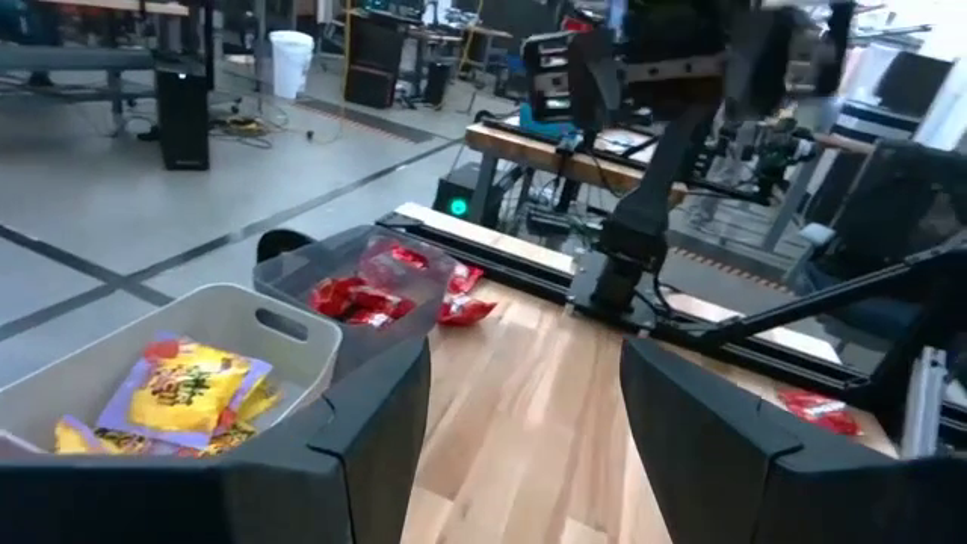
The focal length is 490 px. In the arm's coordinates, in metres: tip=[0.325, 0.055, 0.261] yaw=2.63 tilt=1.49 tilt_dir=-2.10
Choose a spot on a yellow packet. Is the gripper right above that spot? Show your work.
Yellow packet: pixel (263, 398)
Going straight down, the gripper lands: below the picture
Offset right in the picture ~ -0.152 m
Offset up in the picture ~ 0.240 m
Picture right, in the arm's axes = (cos(yaw), sin(yaw)) = (cos(2.63), sin(2.63)) = (-0.872, 0.490)
Picture up, in the arm's axes = (-sin(yaw), cos(yaw)) = (-0.490, -0.872)
Move = offset right * picture right + offset up * picture up = -0.152 * (-0.872, 0.490) + 0.240 * (-0.490, -0.872) = (0.015, -0.284) m
Target = tip + move = (0.325, 0.055) + (0.015, -0.284) = (0.340, -0.229) m
Distance to move = sqrt(0.015**2 + (-0.284)**2) = 0.284 m
Lined up (within 0.02 m)? 0.284 >= 0.02, so no
